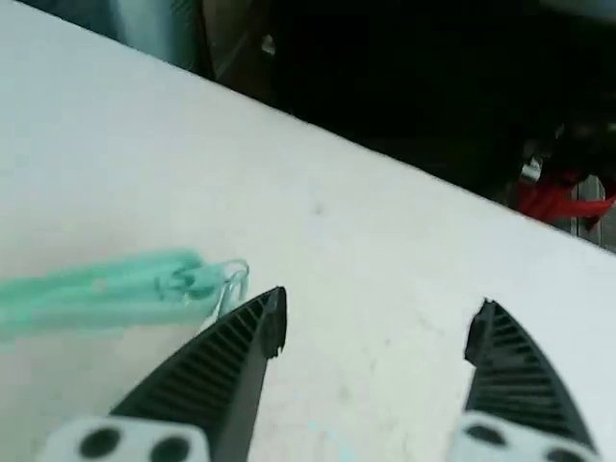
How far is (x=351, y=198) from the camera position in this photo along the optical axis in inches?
17.52

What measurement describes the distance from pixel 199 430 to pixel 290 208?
356 millimetres

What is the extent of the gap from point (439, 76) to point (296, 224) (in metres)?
0.293

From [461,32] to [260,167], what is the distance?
268 mm

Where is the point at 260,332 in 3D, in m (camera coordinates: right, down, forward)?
(-0.015, 0.027, 0.114)

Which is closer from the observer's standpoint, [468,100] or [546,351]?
[546,351]

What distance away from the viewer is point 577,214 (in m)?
1.119

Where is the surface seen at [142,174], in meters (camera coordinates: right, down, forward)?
(-0.169, -0.055, 0.421)

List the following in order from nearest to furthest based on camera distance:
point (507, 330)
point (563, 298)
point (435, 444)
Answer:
point (507, 330) → point (435, 444) → point (563, 298)

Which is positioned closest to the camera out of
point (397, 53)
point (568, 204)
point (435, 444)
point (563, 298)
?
point (435, 444)

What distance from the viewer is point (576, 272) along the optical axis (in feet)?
1.433

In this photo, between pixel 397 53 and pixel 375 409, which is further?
pixel 397 53

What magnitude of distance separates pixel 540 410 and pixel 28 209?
421mm

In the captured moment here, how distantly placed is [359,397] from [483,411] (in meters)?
0.266

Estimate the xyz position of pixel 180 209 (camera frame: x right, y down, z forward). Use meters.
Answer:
(-0.128, -0.021, 0.406)

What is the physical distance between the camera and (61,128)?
0.435 m

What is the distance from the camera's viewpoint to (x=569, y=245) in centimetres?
45.4

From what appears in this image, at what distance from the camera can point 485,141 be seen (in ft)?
2.125

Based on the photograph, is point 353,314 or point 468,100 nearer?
point 353,314

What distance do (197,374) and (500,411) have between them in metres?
0.062

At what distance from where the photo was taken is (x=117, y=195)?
40.3 centimetres

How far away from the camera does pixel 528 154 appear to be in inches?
26.06

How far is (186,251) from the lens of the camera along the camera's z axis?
0.382 m
